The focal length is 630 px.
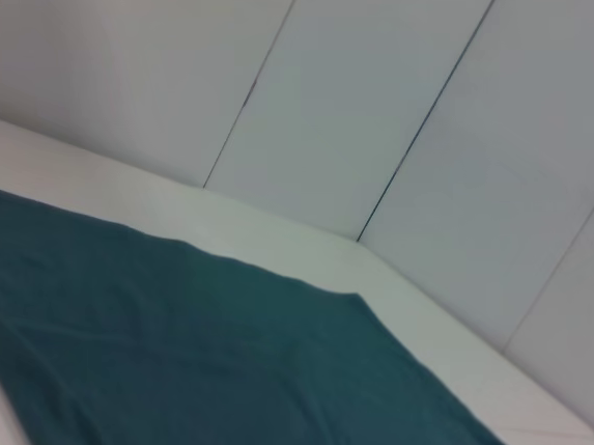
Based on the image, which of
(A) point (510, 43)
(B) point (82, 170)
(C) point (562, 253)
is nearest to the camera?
(B) point (82, 170)

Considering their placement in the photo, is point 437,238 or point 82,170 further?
point 437,238

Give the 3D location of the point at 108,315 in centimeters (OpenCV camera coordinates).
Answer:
(-14.4, 7.1, 48.2)

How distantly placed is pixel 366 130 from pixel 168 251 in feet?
1.952

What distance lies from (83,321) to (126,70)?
0.534 m

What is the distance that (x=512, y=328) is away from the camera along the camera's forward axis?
1.006m

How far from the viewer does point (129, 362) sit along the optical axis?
0.436 metres

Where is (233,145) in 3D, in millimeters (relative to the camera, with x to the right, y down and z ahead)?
(-103, -125, 1029)

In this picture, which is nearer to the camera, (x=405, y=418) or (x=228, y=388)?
(x=228, y=388)

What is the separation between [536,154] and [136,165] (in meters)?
0.640

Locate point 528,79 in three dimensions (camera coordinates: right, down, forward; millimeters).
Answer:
(392, -243, 1090)

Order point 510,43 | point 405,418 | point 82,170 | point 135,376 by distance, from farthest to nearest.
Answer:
point 510,43 > point 82,170 > point 405,418 > point 135,376

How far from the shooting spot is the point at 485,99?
1.140m

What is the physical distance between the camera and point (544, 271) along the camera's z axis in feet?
3.248

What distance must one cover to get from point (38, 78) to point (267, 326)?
0.490 metres

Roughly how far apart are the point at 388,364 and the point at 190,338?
0.850ft

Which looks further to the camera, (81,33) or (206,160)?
(206,160)

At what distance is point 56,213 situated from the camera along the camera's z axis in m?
0.612

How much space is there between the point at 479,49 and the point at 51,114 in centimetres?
75.4

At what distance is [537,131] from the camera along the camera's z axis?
1.054 m

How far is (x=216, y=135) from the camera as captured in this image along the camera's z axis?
39.59 inches

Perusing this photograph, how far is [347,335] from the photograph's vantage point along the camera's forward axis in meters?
0.702

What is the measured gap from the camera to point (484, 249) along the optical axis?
3.521 feet
